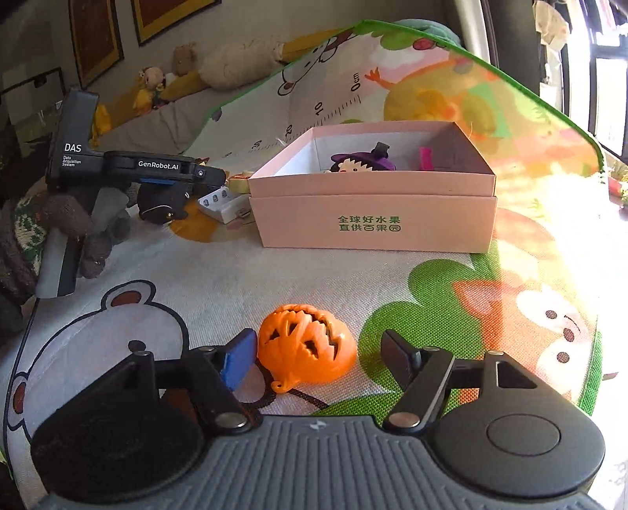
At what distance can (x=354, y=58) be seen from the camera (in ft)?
1.606

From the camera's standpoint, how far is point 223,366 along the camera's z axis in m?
0.099

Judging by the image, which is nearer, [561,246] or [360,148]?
[561,246]

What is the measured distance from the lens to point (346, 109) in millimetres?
494

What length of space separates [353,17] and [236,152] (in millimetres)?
926

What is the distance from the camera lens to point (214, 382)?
7.1cm

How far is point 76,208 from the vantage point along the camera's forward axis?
0.542 ft

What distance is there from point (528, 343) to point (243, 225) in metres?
0.289

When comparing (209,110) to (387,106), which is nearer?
(387,106)

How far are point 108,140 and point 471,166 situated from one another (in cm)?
216.4

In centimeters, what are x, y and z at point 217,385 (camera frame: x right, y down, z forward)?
(-2.6, 3.2, 6.9)

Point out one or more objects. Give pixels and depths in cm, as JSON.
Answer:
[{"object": "orange pumpkin toy", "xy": [310, 341], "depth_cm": 12.7}]

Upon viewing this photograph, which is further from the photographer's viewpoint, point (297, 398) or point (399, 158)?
point (399, 158)

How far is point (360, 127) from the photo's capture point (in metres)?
0.354

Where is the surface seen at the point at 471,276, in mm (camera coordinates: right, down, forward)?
(116, 9, 195)

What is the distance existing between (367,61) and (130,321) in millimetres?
576

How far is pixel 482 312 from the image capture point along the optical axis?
168 millimetres

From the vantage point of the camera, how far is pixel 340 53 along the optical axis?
527 mm
